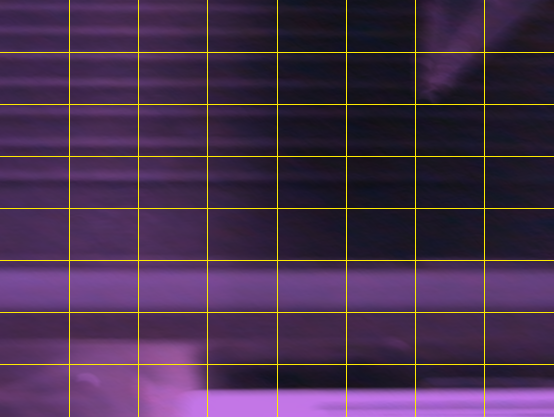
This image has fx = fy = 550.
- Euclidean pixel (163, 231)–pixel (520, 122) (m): 0.22
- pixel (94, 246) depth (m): 0.29
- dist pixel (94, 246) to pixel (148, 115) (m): 0.09
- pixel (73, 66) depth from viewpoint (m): 0.34
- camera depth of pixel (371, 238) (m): 0.30
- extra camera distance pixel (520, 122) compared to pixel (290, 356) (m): 0.05
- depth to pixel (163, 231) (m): 0.30
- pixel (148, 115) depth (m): 0.33
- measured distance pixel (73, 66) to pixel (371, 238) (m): 0.21
